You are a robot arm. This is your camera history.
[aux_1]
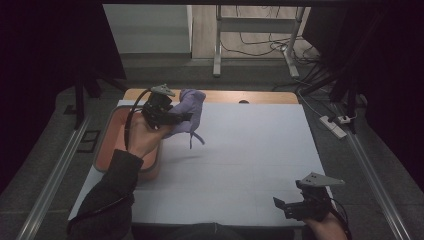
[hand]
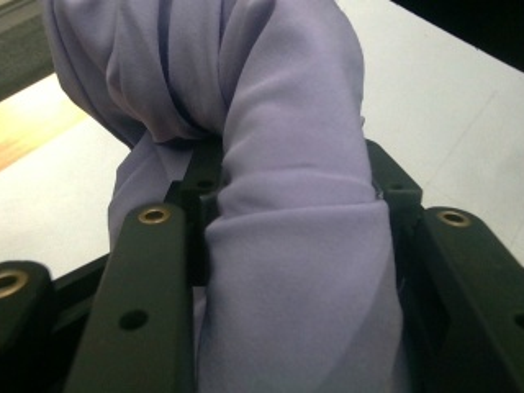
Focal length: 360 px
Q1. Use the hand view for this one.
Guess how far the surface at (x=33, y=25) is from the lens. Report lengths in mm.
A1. 1434 mm.

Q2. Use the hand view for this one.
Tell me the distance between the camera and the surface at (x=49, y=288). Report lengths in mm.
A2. 63 mm.

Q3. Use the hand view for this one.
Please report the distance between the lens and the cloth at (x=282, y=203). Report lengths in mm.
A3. 72 mm.

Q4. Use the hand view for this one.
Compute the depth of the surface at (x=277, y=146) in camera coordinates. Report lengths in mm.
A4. 78 mm.

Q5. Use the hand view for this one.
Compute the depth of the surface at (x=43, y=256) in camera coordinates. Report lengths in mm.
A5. 281 mm.

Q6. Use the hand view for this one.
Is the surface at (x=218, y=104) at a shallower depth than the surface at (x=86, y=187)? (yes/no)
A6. Yes.

